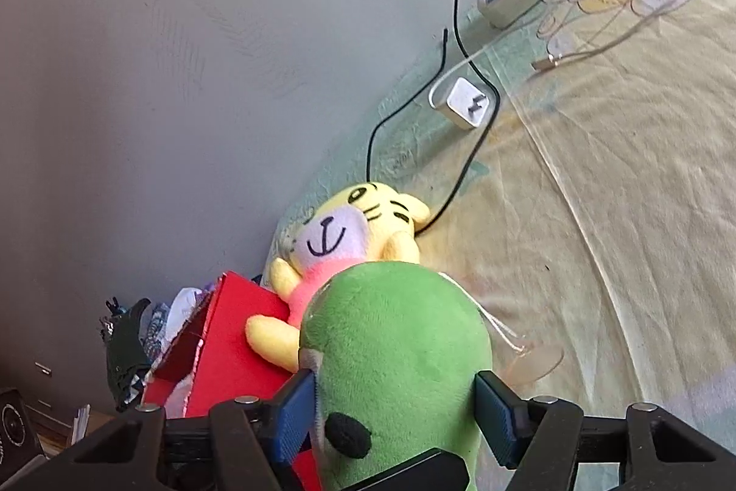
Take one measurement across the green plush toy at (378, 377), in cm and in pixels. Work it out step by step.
Actual size ≈ 4.6 cm
Edges: (316, 374), (472, 383)
Apparent size = √((472 - 316)² + (383 - 374)²) = 156 px
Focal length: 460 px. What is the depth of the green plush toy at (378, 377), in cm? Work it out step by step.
Depth = focal length × actual size / apparent size = 460 × 4.6 / 156 = 13.6 cm
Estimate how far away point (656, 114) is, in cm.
22.9
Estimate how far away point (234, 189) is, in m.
0.811
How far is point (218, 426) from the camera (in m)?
0.081
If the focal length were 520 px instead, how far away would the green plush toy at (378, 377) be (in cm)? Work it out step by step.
Depth = focal length × actual size / apparent size = 520 × 4.6 / 156 = 15.3 cm
